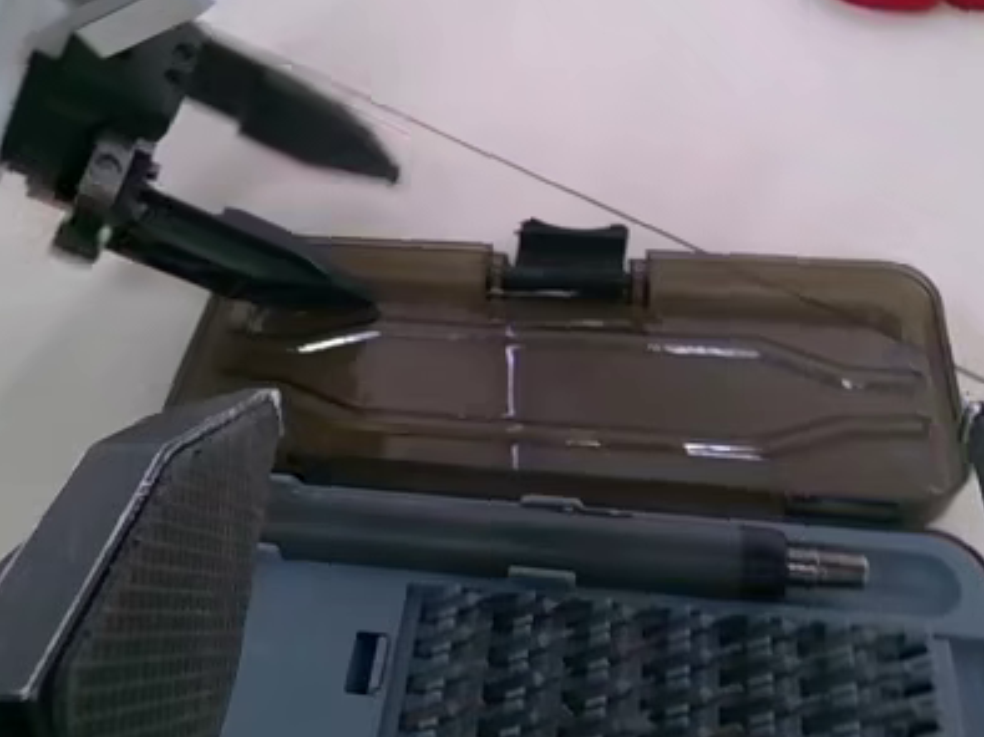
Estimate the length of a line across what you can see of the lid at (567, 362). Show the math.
Actual size: about 21.6 cm
Edges: (197, 333), (957, 393)
Size in pixels = sqrt((957 - 197)^2 + (393 - 333)^2) = 762 px
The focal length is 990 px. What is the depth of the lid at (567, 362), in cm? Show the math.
Distance = focal length * actual size / size in pixels = 990 * 21.6 / 762 = 28.1 cm
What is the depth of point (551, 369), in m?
0.281
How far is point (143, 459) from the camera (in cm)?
7.6
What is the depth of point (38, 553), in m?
0.067
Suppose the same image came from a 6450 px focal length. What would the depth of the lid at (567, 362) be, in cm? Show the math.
Distance = focal length * actual size / size in pixels = 6450 * 21.6 / 762 = 182.8 cm
